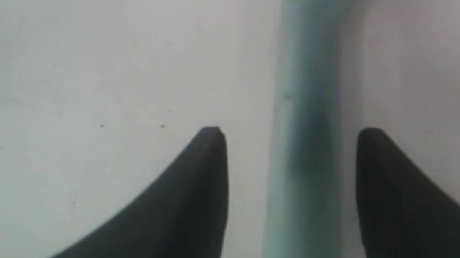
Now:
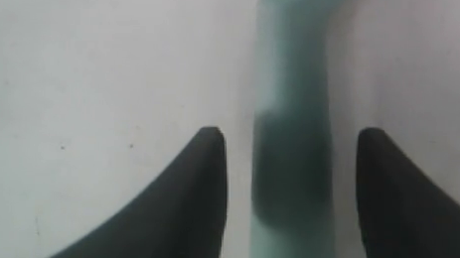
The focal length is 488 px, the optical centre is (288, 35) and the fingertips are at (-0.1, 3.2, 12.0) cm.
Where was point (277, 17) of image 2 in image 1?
[298, 14]
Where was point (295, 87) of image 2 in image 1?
[312, 76]
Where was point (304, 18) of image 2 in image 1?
[321, 16]
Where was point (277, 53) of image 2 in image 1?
[297, 45]
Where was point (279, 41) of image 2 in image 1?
[299, 35]
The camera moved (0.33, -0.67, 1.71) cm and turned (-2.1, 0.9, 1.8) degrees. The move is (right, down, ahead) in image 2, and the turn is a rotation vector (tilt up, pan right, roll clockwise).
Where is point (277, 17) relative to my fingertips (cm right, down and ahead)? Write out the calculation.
Same point in image 1: (298, 14)
Lens distortion: small
With the camera's turn undone = (298, 14) rotated by (2.1, -0.9, -1.8) degrees = (289, -4)
Parallax in y = -4 − 17 = -21 px
Pixels from centre = -4 − 35 = -39 px
Depth = (focal length × move down − pixels from centre × move ahead) ÷ parallax = (488 × (-0.67) − (-39) × 1.71) ÷ (-21) = (-326.96 − (-66.69)) ÷ (-21) = -260.27 ÷ (-21) = 12.4 cm
Right of the camera = (x − centre x) × depth ÷ focal length = (277 − 288) × 12.4 ÷ 488 = -0.3 cm
Down from the camera = (y − centre y) × depth ÷ focal length = (17 − 35) × 12.4 ÷ 488 = -0.5 cm
From the fingertips = (right, down, depth) − fingertips = (-0.3, -0.5, 12.4) − (-0.1, 3.2, 12.0) = (-0.2, -3.7, 0.4) cm
Between the fingers? no
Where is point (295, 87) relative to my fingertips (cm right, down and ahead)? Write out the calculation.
Same point in image 1: (312, 76)
Lens distortion: small
With the camera's turn undone = (312, 76) rotated by (2.1, -0.9, -1.8) degrees = (305, 57)
Parallax in y = 57 − 87 = -30 px
Pixels from centre = 57 − 35 = 22 px
Depth = (focal length × move down − pixels from centre × move ahead) ÷ parallax = (488 × (-0.67) − 22 × 1.71) ÷ (-30) = (-326.96 − 37.62) ÷ (-30) = -364.58 ÷ (-30) = 12.2 cm
Right of the camera = (x − centre x) × depth ÷ focal length = (295 − 288) × 12.2 ÷ 488 = 0.2 cm
Down from the camera = (y − centre y) × depth ÷ focal length = (87 − 35) × 12.2 ÷ 488 = 1.3 cm
From the fingertips = (right, down, depth) − fingertips = (0.2, 1.3, 12.2) − (-0.1, 3.2, 12.0) = (0.3, -1.9, 0.2) cm
Between the fingers? maybe
